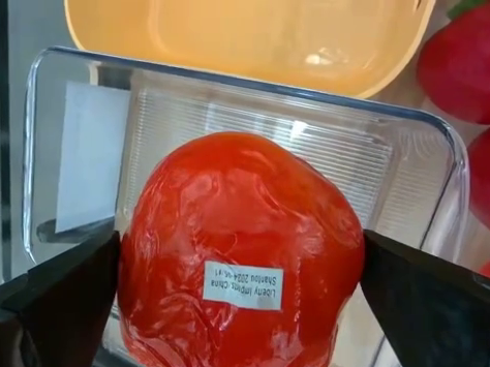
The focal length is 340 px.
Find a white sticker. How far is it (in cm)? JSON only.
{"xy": [243, 284], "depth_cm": 8.1}
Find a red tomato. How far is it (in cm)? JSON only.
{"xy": [240, 248], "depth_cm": 8.2}
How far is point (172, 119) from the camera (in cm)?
28.5
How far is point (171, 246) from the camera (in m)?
0.086
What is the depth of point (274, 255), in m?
0.082
